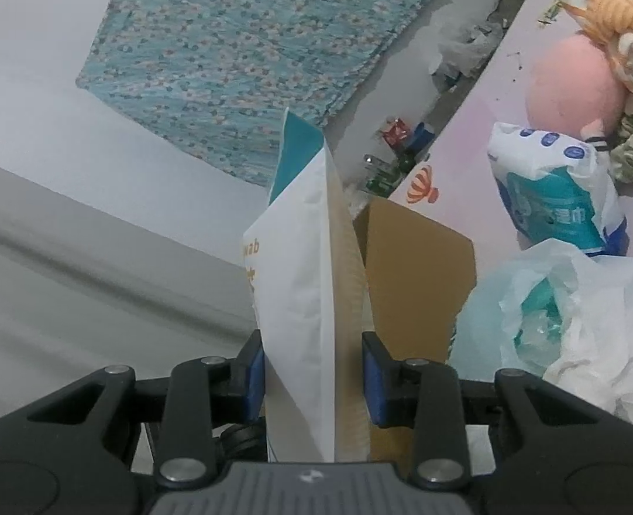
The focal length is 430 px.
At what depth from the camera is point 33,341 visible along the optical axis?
140.0 centimetres

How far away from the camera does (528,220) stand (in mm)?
299

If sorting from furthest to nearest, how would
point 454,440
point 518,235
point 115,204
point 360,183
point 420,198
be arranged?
point 360,183 > point 115,204 > point 420,198 > point 518,235 > point 454,440

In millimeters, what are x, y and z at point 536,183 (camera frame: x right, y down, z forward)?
(147, -48, 263)

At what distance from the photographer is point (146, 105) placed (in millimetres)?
1953

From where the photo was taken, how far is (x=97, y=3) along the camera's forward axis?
158.2 centimetres

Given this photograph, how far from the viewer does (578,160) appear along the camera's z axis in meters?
0.236

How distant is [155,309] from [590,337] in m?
1.841

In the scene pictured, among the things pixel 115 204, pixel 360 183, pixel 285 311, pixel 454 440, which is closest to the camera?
pixel 454 440

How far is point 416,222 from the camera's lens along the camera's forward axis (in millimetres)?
419

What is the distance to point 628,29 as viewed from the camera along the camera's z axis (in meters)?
0.198

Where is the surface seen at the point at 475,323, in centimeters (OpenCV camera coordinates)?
(9.4, 4.0, 24.3)

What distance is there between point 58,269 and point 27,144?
605mm

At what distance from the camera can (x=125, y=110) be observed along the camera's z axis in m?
1.978

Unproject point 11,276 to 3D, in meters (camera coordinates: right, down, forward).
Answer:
(-1.274, 0.098, 1.506)

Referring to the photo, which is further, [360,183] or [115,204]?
[360,183]

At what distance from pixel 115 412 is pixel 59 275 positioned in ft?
6.225

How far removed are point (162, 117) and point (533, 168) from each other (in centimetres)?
205.9

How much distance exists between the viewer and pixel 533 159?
0.857 ft

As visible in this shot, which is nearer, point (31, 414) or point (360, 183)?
point (31, 414)

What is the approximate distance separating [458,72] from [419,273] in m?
1.600

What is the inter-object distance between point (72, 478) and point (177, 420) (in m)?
0.023
